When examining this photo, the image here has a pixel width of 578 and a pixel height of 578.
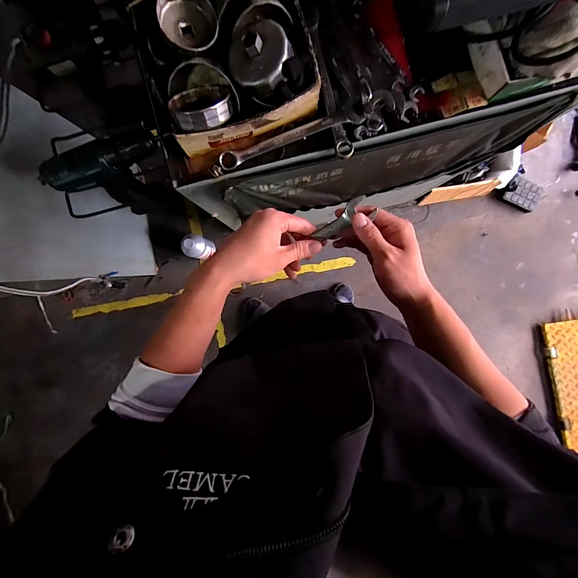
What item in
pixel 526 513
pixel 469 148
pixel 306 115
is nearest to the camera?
pixel 526 513

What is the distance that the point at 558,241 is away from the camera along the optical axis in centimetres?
146.0

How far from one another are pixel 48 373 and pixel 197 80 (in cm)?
175.8

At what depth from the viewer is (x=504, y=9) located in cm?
36.2

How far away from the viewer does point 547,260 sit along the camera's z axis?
145.1cm

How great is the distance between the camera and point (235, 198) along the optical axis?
1.808ft

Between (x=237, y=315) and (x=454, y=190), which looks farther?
(x=237, y=315)

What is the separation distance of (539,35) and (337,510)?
1.864ft

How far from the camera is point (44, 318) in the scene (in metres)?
1.490

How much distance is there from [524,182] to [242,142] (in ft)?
4.961

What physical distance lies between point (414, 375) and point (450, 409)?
3.6cm

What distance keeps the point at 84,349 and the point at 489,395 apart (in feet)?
5.931

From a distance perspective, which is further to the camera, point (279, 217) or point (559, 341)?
point (559, 341)

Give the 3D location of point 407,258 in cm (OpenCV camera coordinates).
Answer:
(13.5, -3.4, 33.7)

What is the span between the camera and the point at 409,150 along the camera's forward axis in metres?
0.492

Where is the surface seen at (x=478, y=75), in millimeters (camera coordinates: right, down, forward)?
(281, -317, 443)

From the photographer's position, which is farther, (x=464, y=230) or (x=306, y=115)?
(x=464, y=230)

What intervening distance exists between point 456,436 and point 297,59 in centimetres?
42.4

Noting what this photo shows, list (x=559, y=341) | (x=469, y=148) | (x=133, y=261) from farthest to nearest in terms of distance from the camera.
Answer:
(x=559, y=341) > (x=133, y=261) > (x=469, y=148)

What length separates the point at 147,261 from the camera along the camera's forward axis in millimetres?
1211

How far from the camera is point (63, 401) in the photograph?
5.157 ft

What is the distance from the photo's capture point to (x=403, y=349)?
0.984ft

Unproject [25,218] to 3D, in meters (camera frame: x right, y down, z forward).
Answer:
(-0.617, -0.165, 0.696)
